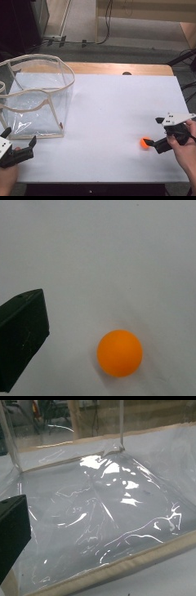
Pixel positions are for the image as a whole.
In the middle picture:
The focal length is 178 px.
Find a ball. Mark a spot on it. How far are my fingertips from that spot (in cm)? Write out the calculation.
Where the fingertips would meet: at (136, 308), depth ≈ 11.2 cm
Ball: at (119, 353), depth ≈ 14.5 cm
Ahead = object depth - fingertip depth = 14.5 - 11.2 = 3.3 cm
Right of the fingertips ≈ -1.1 cm
Down from the fingertips ≈ 3.8 cm
Straight-line distance = sqrt(ahead^2 + right^2 + down^2) = sqrt(3.3^2 + (-1.1)^2 + 3.8^2) = 5.2 cm
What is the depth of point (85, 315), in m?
0.191
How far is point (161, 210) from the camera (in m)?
0.271
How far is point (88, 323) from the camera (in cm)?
18.7
